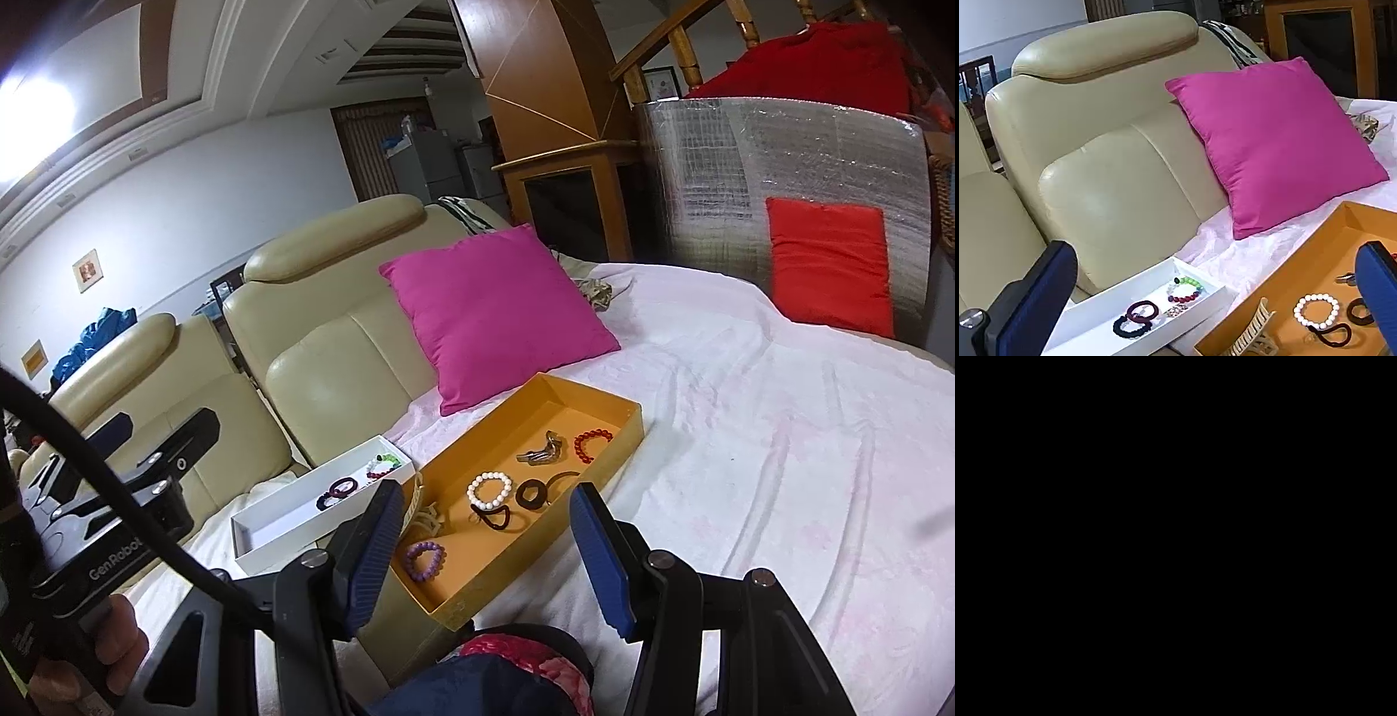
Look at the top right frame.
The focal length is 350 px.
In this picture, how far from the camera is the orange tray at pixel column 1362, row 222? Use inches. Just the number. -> 21.9
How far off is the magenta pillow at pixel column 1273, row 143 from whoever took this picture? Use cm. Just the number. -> 66.4
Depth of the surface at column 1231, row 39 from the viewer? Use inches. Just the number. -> 42.9
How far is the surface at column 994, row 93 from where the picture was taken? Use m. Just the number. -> 0.715
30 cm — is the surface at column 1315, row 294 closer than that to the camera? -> No.
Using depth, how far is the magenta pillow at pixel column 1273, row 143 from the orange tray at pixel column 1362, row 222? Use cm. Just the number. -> 23.0
